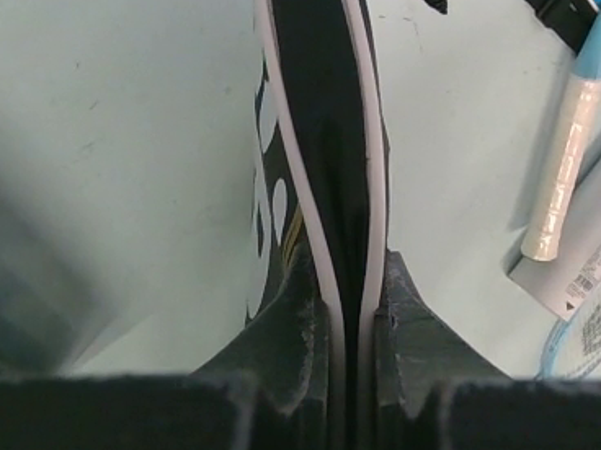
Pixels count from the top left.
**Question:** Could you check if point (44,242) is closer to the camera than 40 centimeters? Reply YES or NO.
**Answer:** YES

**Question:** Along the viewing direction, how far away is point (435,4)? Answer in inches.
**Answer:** 14.1 inches

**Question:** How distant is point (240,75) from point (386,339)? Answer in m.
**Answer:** 0.245 meters

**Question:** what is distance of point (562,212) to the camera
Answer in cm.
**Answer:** 50.0 centimeters

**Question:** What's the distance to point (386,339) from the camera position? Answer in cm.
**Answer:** 9.3 centimeters

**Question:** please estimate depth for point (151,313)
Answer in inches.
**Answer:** 14.5 inches

